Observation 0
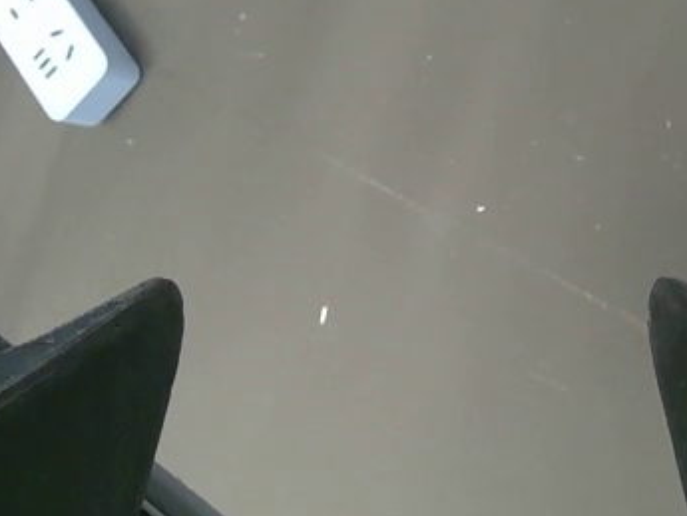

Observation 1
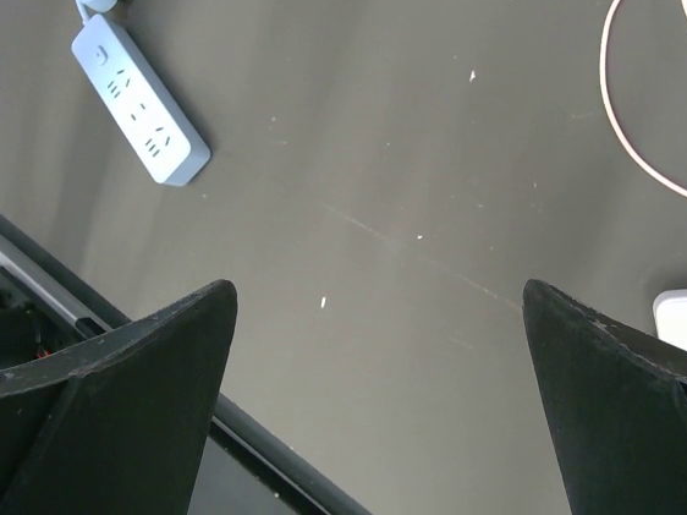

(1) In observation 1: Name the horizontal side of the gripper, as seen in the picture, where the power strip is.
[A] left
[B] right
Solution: A
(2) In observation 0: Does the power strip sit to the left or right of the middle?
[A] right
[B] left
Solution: B
